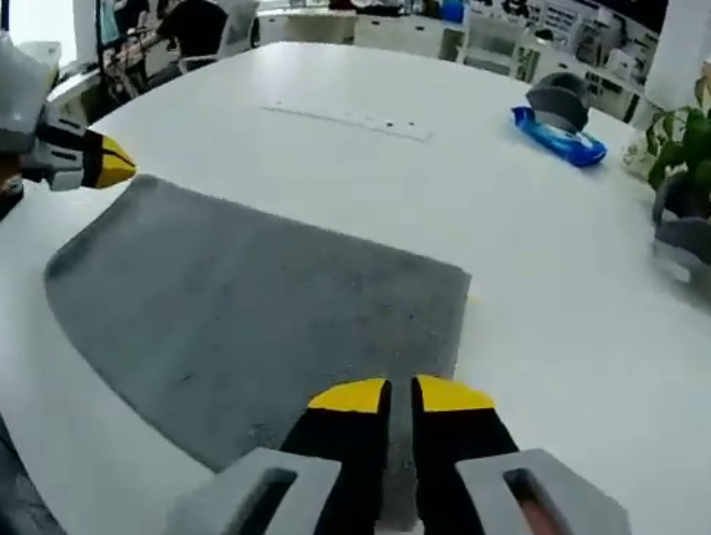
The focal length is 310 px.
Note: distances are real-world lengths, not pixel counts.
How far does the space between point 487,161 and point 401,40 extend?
97.13 inches

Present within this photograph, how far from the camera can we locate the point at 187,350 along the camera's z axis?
0.570 feet

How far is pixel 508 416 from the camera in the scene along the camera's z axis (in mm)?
159

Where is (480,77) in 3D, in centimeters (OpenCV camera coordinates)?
(32.0, -49.9, 66.0)

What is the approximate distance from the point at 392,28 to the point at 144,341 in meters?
2.805

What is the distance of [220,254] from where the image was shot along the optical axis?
0.221 metres

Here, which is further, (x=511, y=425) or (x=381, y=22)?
(x=381, y=22)

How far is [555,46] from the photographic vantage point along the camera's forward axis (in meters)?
2.016

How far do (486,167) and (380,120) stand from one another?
0.173 metres

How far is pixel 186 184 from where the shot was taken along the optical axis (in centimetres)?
30.7

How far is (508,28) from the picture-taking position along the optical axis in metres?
1.741

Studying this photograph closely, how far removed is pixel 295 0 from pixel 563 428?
5.819 meters

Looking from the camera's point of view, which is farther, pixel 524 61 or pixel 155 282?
pixel 524 61

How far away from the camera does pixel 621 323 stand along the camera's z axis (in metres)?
0.194

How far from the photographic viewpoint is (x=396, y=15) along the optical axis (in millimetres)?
2123

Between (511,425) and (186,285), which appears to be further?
(186,285)

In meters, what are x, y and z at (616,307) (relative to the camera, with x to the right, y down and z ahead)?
(0.230, 0.042, 0.205)

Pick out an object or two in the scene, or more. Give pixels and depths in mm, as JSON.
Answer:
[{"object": "grey towel", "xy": [256, 317], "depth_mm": 186}, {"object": "blue bag", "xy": [561, 136], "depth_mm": 373}, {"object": "white table", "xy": [567, 323], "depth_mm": 199}]
